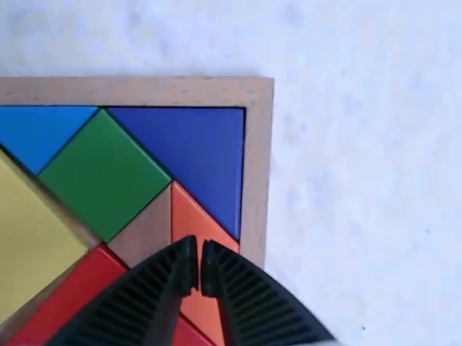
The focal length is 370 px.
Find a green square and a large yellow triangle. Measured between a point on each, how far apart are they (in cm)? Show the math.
Green square: pixel (103, 177), depth ≈ 13.2 cm
Large yellow triangle: pixel (11, 244), depth ≈ 13.7 cm
Difference across the image ≈ 4.3 cm
Depth difference = 13.7 - 13.2 = 0.5 cm
Distance = sqrt(difference across the image^2 + depth difference^2) = sqrt(4.3^2 + 0.5^2) = 4.3 cm
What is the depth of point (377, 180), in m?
0.139
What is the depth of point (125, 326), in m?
0.088
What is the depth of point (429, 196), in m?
0.140
